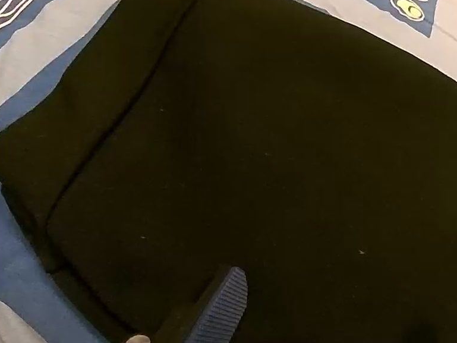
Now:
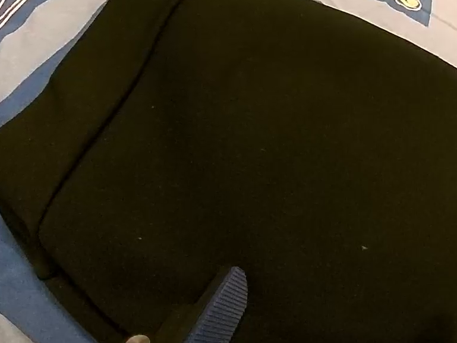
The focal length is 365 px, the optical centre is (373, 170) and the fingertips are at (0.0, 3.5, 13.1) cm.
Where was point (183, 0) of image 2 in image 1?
[193, 6]
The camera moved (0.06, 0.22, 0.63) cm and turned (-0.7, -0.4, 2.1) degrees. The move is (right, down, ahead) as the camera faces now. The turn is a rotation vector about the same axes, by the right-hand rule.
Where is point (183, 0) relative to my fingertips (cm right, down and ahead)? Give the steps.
In image 1: (193, 6)
Lens distortion: too large to triangulate
Estimated depth ≈ 13.8 cm
Right of the camera ≈ -8.7 cm
Down from the camera ≈ -7.8 cm
Offset = (right, down, depth) − fingertips = (-8.7, -7.8, 13.8) − (0.0, 3.5, 13.1) = (-8.7, -11.3, 0.7) cm
Would closing now pinch that exact spot? no
